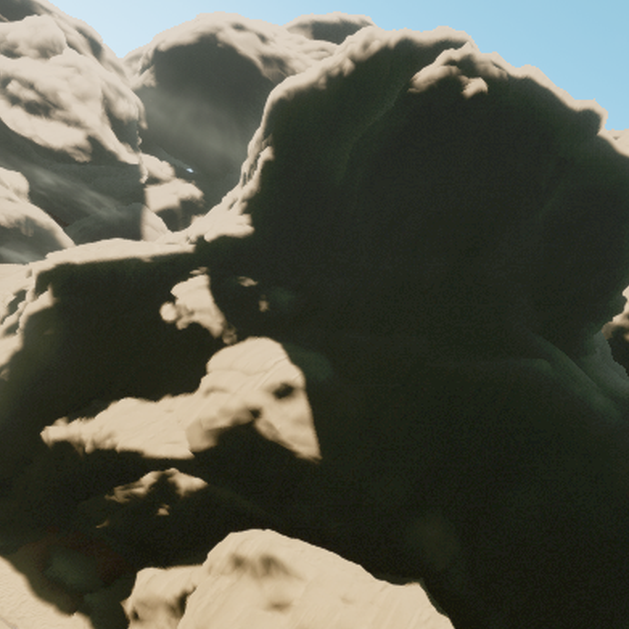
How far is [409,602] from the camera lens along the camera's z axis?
2256cm

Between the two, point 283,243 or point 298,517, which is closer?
point 298,517

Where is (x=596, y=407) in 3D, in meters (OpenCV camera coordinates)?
(20.99, 6.84, 35.15)

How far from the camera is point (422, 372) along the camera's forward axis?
38.1m

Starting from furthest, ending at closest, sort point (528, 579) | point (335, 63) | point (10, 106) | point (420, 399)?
point (10, 106) → point (335, 63) → point (420, 399) → point (528, 579)

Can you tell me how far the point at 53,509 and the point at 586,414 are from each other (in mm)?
37378

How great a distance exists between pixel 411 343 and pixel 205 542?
65.6ft

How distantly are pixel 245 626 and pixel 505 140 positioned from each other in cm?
3413

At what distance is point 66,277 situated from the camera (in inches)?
1555

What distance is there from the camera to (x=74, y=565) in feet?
109

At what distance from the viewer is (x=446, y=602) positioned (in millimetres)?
29753

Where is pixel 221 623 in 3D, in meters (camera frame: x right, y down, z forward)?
(-3.91, 13.09, 20.94)

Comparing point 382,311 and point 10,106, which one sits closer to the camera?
point 382,311

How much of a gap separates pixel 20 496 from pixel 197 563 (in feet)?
47.8

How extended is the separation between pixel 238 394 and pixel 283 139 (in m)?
19.5

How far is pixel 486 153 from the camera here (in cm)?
3614

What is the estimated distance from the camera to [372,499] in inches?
1257

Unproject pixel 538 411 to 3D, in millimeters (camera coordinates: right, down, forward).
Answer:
(16437, 7014, 35179)

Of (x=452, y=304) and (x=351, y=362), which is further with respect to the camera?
(x=452, y=304)

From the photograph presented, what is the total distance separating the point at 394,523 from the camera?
31895mm

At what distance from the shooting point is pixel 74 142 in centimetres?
8650

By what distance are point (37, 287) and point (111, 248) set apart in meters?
7.17

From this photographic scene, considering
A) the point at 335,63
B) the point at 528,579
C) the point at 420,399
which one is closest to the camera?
the point at 528,579
